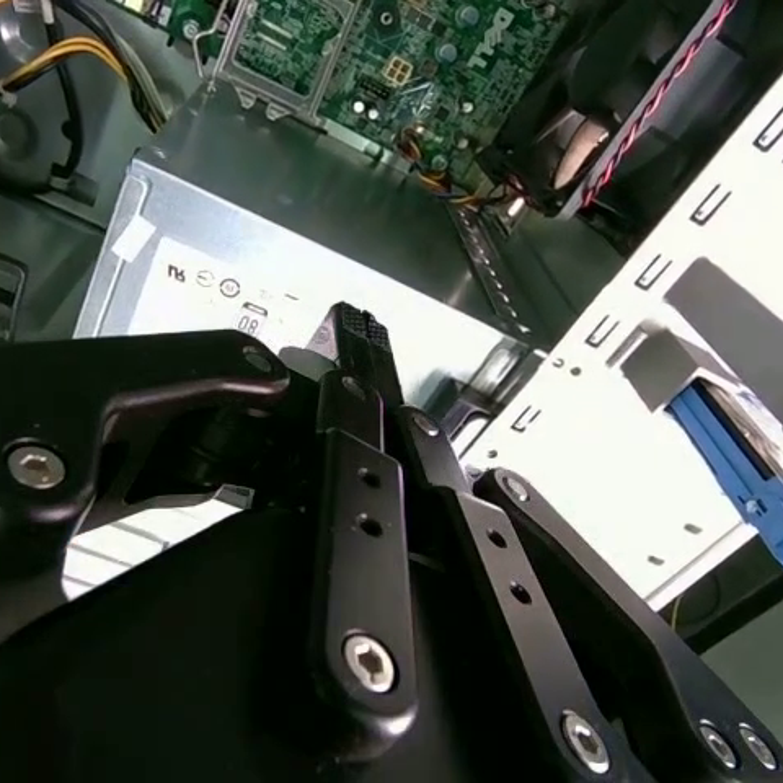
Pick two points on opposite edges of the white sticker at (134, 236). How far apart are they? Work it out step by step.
True span ≈ 1.5 cm
Edge pixels: (119, 257), (147, 221)
Apparent span = sqrt((147 - 119)^2 + (257 - 221)^2) = 46 px
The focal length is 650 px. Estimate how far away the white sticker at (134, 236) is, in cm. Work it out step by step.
Depth = focal length * true span / apparent span = 650 * 1.5 / 46 = 21.2 cm
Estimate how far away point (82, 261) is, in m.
0.319
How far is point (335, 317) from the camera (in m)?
0.156
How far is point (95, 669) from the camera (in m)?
0.059
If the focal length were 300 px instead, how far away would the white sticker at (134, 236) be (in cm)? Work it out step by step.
Depth = focal length * true span / apparent span = 300 * 1.5 / 46 = 9.8 cm
